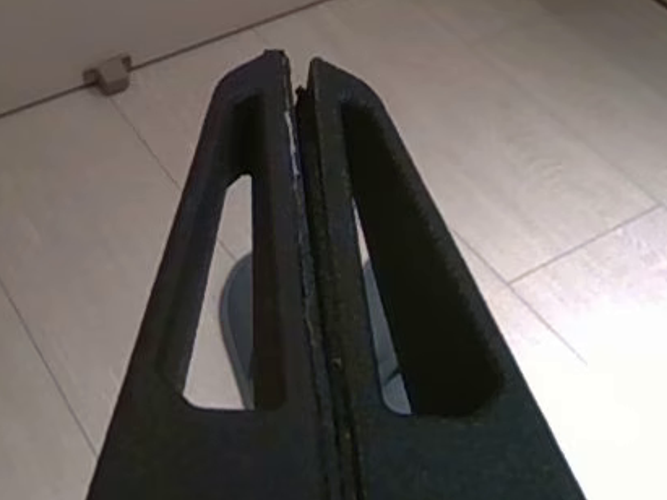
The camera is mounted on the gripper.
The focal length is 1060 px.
**From the camera, how far is the point at 607,62?**
120.4 cm

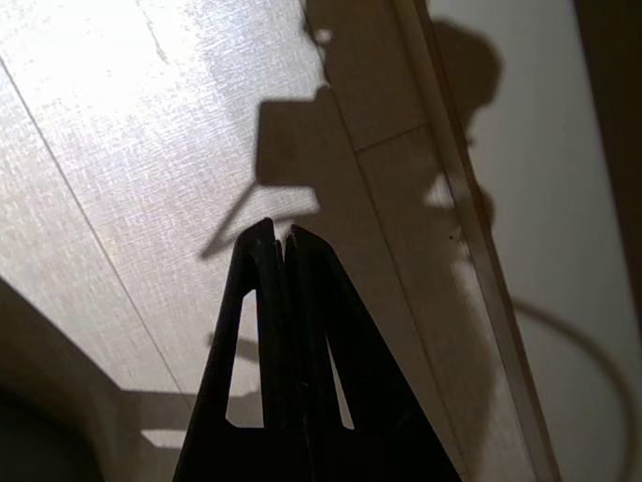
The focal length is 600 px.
**From the camera, how far is the point at 25,12?**
38.3 cm

